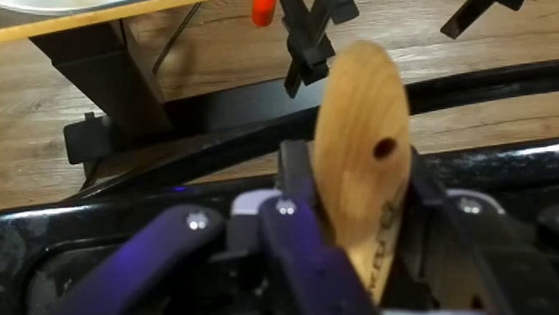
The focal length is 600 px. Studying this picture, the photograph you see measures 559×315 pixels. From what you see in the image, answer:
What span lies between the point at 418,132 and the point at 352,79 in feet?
3.747

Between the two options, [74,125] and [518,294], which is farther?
[74,125]

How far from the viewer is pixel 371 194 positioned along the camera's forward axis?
0.154 meters

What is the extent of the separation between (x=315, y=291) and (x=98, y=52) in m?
0.545

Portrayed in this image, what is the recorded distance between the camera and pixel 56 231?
0.323m

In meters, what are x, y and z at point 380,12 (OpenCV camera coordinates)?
(0.217, -0.313, 1.297)

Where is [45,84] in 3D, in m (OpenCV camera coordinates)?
(-0.494, -0.155, 1.235)

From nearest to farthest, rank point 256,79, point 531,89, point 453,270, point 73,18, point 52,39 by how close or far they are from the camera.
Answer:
point 453,270
point 73,18
point 531,89
point 52,39
point 256,79

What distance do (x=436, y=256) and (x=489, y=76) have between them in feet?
1.055

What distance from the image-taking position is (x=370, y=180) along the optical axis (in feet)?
0.497

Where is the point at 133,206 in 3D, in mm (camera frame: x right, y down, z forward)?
(-81, 27, 330)

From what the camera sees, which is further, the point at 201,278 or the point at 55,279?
the point at 55,279

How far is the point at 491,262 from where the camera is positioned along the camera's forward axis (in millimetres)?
105

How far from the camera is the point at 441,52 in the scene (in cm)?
129.0

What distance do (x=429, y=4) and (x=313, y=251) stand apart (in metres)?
1.290

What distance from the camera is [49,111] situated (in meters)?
1.227

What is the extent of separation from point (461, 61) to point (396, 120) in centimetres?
121.5

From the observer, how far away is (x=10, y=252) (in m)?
0.319

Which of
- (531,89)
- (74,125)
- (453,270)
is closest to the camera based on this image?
(453,270)

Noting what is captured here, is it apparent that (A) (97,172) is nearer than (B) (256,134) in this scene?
No

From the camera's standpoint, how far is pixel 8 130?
47.84 inches

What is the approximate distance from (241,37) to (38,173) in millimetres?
510

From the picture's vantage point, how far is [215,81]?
1.258m
